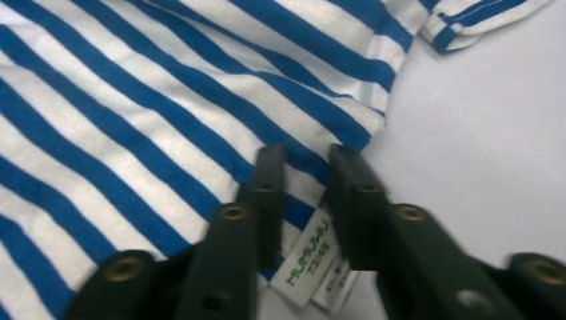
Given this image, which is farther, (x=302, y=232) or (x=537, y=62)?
(x=537, y=62)

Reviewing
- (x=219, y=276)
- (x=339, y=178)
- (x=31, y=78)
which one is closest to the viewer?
(x=219, y=276)

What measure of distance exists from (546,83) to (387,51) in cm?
7.7

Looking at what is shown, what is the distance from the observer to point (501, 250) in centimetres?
10.3

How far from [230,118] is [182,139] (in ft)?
0.057

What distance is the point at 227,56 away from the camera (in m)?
0.104

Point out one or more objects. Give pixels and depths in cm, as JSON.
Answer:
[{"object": "white label", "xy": [307, 256], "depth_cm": 8.5}]

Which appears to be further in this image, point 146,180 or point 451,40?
point 451,40

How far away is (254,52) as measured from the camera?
0.356 ft

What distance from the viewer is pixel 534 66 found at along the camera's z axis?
124 mm

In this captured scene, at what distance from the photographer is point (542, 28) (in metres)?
0.129

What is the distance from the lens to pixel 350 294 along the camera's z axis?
9.9 cm

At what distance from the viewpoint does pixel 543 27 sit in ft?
0.423

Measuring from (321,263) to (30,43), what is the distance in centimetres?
13.8

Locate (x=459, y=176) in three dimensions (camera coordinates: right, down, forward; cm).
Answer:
(6.8, 0.6, 11.0)

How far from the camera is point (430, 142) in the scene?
11.4cm

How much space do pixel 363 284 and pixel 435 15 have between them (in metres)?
0.116

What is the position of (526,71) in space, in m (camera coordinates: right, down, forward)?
(0.104, -0.038, 0.123)
